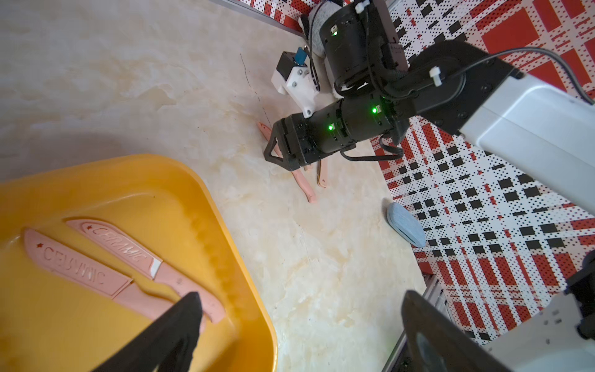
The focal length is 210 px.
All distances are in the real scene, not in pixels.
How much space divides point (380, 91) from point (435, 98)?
0.051 metres

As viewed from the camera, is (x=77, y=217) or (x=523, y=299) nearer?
(x=77, y=217)

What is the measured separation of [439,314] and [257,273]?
0.247 metres

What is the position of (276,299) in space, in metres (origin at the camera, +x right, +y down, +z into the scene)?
(-0.032, 0.152, 0.293)

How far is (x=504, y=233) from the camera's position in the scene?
0.497m

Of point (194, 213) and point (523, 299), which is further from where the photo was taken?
point (523, 299)

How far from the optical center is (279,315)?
0.948 ft

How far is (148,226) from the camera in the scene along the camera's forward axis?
226 mm

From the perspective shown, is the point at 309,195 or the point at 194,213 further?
the point at 309,195

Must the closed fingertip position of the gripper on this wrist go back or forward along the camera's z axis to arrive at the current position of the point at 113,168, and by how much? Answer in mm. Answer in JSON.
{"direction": "forward", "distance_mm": 84}

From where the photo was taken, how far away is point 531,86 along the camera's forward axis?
0.157m

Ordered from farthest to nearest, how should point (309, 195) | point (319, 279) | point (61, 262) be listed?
point (309, 195) > point (319, 279) > point (61, 262)

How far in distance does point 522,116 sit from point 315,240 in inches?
11.41

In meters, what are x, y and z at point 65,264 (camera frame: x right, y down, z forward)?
(-0.203, 0.066, 0.180)

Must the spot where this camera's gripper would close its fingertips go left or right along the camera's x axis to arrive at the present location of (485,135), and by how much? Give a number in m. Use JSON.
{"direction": "right", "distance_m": 0.161}

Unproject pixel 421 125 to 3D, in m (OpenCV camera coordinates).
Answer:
(0.337, -0.152, 0.577)

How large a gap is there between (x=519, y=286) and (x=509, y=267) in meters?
0.045

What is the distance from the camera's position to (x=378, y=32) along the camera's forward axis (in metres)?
0.206

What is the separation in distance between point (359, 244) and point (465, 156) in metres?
0.354

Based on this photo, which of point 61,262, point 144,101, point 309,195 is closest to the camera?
point 61,262

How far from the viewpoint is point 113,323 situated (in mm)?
189

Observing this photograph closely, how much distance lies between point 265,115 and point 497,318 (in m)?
0.738

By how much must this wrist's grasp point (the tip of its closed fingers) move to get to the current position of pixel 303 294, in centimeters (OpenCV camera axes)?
(0.5, 10.9, 22.6)

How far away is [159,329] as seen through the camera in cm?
7.2

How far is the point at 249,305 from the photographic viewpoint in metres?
0.222

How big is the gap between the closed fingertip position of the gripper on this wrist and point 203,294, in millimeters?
188

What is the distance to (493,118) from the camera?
0.174 metres
